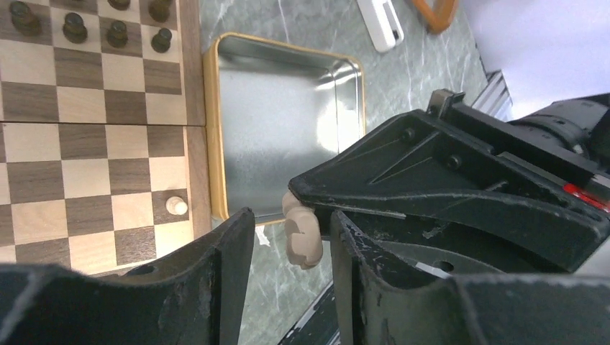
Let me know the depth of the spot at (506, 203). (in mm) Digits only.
122
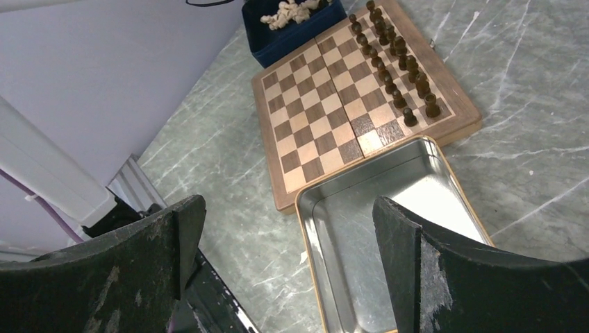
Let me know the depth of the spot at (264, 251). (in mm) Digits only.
444
